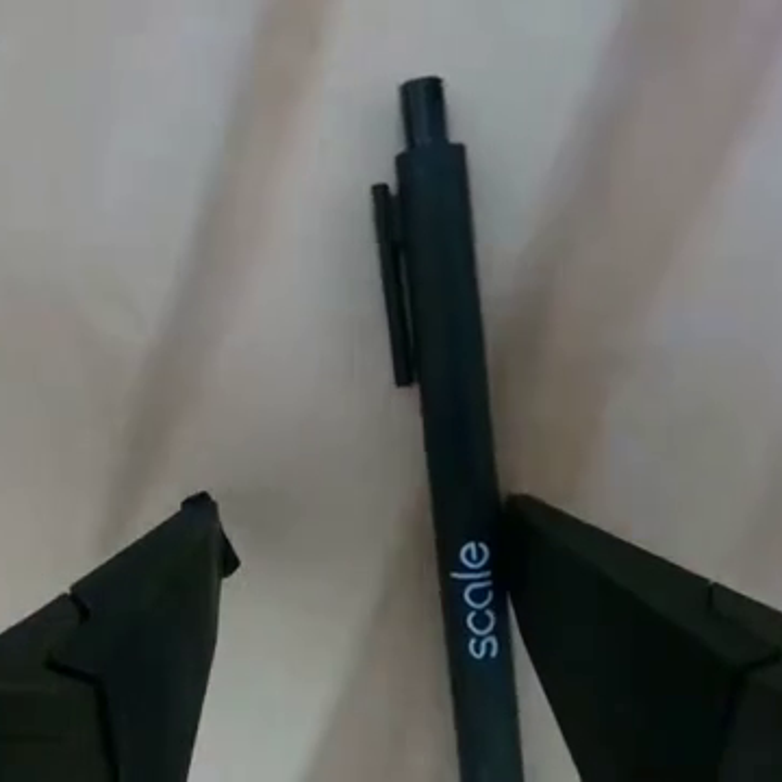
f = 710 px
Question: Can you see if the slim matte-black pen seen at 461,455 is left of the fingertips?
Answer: no

